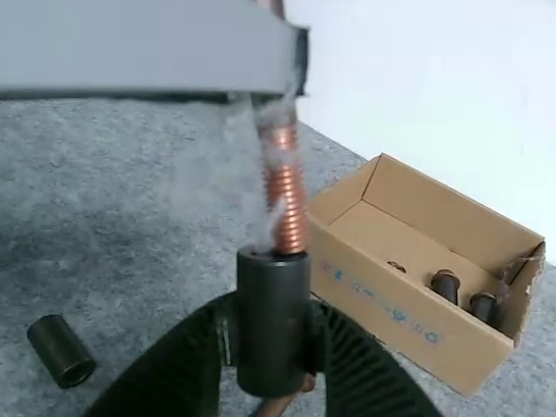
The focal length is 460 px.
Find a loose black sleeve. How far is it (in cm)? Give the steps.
Location: (62, 352)
Edges: (41, 318), (82, 381)
Apparent size = √((82 - 41)² + (381 - 318)²) = 75 px
True size ≈ 3.7 cm
Distance from the camera = focal length × true size / apparent size = 460 × 3.7 / 75 = 22.7 cm
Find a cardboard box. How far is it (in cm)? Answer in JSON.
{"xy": [387, 302], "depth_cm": 27.8}
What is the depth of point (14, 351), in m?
0.221
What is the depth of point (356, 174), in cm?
37.3
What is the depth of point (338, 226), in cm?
38.0
